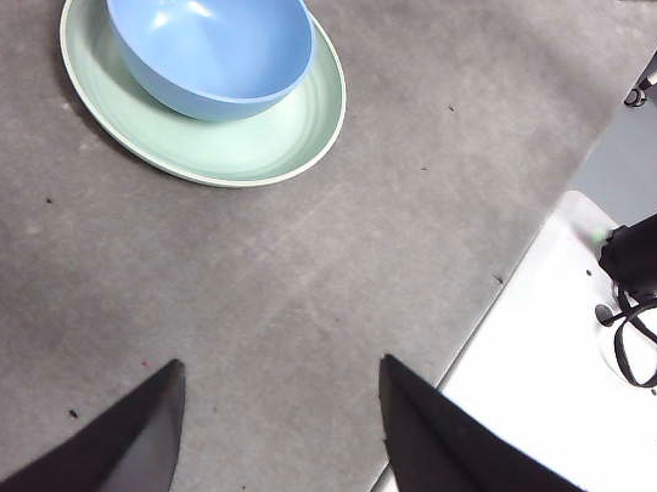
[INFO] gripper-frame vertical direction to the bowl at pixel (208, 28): Up.
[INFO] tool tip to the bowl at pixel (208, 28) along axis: 33.8cm.
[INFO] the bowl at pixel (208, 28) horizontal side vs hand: Left.
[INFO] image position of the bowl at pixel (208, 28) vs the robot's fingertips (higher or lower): Higher.
